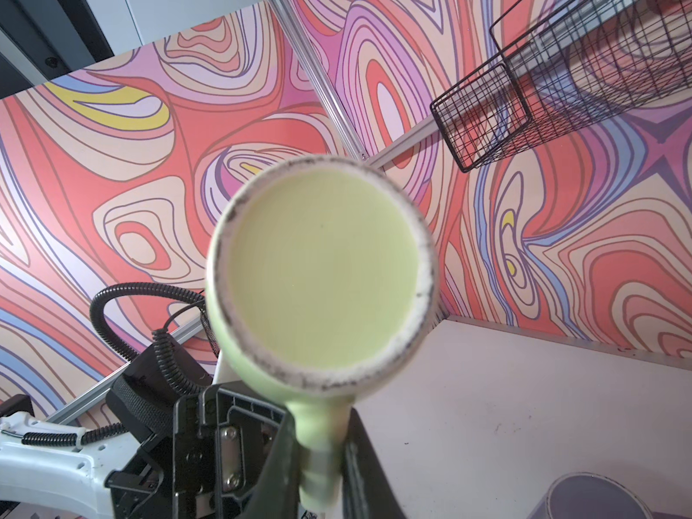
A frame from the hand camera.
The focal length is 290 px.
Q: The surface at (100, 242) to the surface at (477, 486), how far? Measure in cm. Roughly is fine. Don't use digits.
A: eighty centimetres
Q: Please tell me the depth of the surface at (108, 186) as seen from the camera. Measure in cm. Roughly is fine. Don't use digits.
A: fifty-eight centimetres
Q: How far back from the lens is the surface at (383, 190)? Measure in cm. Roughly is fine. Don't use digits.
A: seven centimetres
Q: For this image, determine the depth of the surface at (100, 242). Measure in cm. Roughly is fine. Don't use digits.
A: fifty-seven centimetres
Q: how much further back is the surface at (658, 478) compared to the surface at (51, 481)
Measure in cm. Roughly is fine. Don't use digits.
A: thirteen centimetres
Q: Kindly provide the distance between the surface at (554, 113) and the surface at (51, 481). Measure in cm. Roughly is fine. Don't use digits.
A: sixty-eight centimetres
